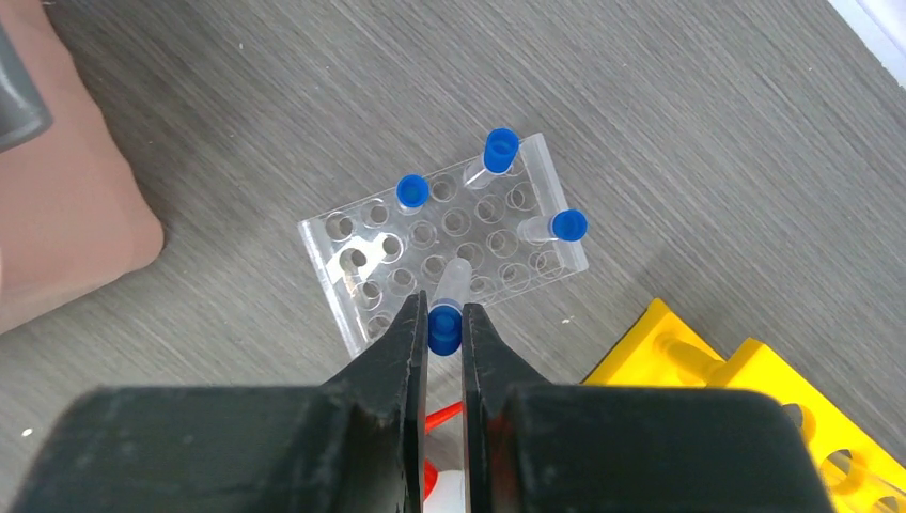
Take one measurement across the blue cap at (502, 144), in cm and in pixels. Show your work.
True size ~ 1.8 cm
Endpoints: (495, 173), (506, 129)
Apparent size = sqrt((506 - 495)**2 + (173 - 129)**2) = 45 px
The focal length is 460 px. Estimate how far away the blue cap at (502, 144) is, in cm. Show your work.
Distance from the camera = focal length * true size / apparent size = 460 * 1.8 / 45 = 18.4 cm
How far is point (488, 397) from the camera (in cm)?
7.4
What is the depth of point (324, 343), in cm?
27.1
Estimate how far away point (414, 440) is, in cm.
9.0
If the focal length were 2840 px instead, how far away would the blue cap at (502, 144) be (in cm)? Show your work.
Distance from the camera = focal length * true size / apparent size = 2840 * 1.8 / 45 = 113.6 cm
